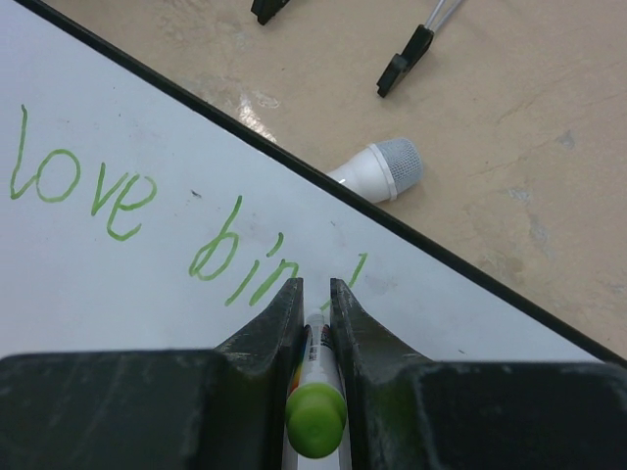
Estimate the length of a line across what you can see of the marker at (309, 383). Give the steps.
True span ~ 1.0 cm
Opposite edges: (292, 383), (340, 383)
Apparent span = 340 - 292 = 48 px
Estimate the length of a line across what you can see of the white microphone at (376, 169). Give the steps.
True span ~ 4.7 cm
Opposite edges: (363, 150), (396, 197)
Apparent span = sqrt((396 - 363)**2 + (197 - 150)**2) = 57 px
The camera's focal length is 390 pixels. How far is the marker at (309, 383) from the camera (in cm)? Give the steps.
Depth = focal length * true span / apparent span = 390 * 1.0 / 48 = 8.1 cm
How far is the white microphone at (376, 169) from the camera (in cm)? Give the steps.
Depth = focal length * true span / apparent span = 390 * 4.7 / 57 = 32.2 cm
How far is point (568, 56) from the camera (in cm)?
35.9
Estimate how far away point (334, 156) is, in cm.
35.4
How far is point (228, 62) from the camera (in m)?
0.383
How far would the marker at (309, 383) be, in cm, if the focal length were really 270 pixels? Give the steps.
Depth = focal length * true span / apparent span = 270 * 1.0 / 48 = 5.6 cm
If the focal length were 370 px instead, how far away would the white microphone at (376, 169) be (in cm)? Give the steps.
Depth = focal length * true span / apparent span = 370 * 4.7 / 57 = 30.5 cm
